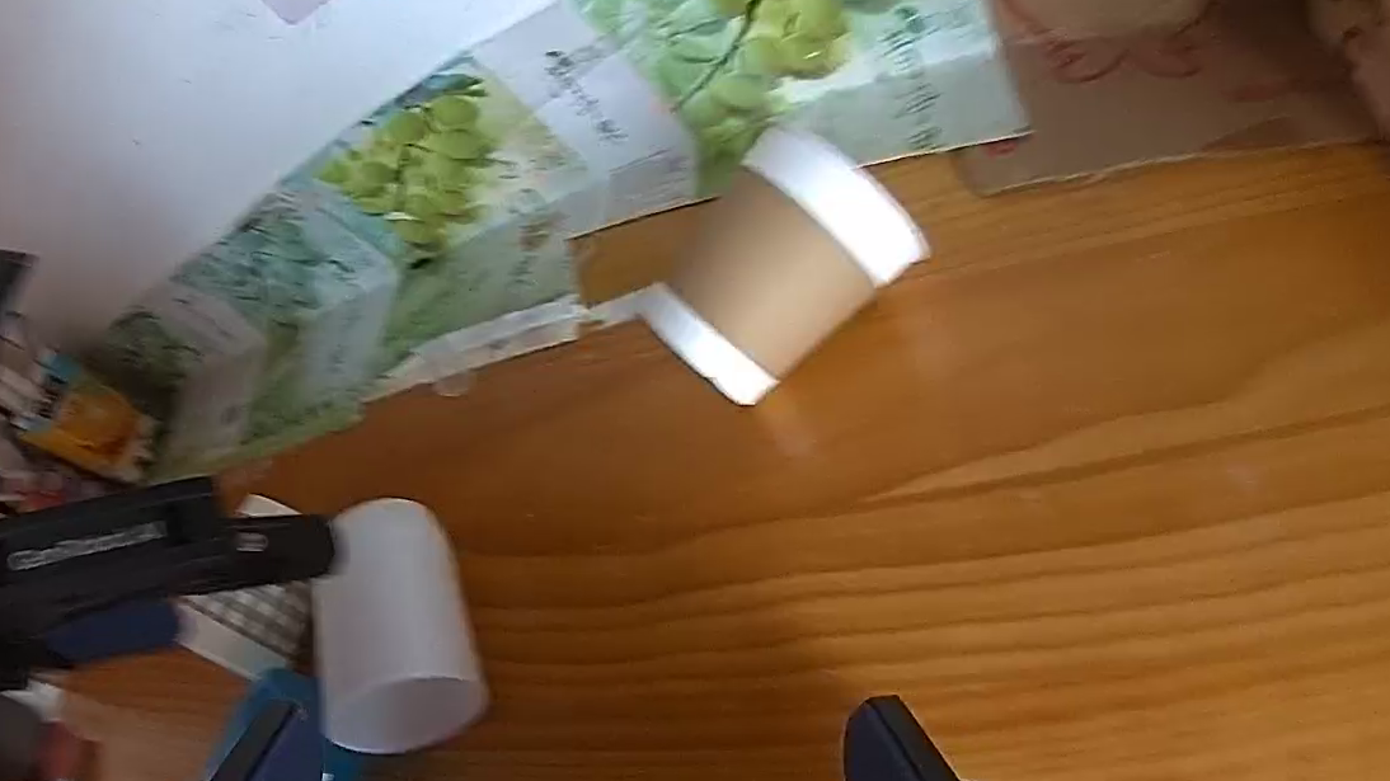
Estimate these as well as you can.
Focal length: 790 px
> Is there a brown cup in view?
Yes.
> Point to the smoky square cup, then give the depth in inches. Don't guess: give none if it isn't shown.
none
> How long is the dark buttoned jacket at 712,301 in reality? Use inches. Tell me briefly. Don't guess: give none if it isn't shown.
none
